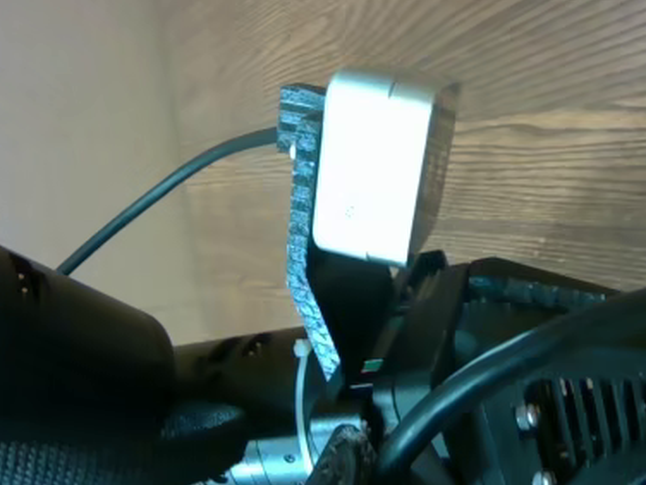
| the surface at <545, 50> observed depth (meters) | 0.339 |
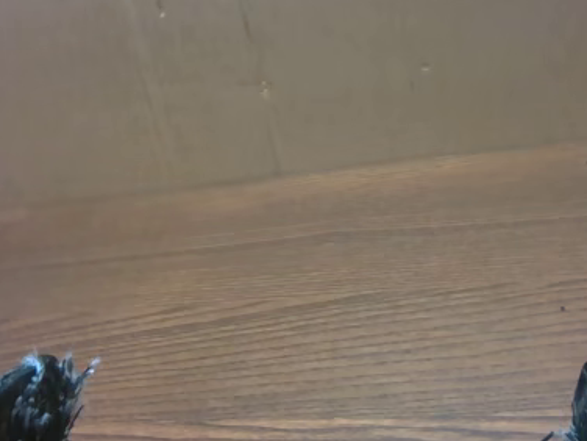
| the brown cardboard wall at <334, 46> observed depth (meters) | 0.571 |
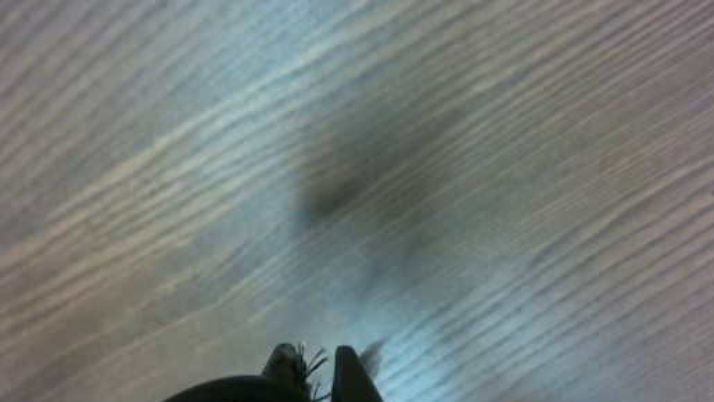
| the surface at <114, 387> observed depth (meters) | 0.263 |
